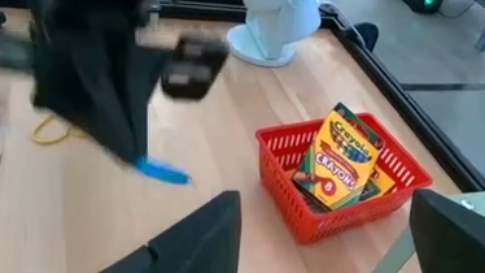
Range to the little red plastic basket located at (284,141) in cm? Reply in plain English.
Measured from the camera, the little red plastic basket located at (284,141) is 43.1 cm away.
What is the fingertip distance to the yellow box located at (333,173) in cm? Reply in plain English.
The yellow box located at (333,173) sits 30.8 cm from the gripper's fingertips.
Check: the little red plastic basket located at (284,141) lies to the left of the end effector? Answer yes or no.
Yes.
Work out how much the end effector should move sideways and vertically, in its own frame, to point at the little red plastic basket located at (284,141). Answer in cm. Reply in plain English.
To line the gripper up with the little red plastic basket located at (284,141) in its own frame, it should move 1.9 cm left and 9.9 cm down.
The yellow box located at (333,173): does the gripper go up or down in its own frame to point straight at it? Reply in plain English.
For pointing at the yellow box located at (333,173), the required vertical shift in the gripper's own frame is down.
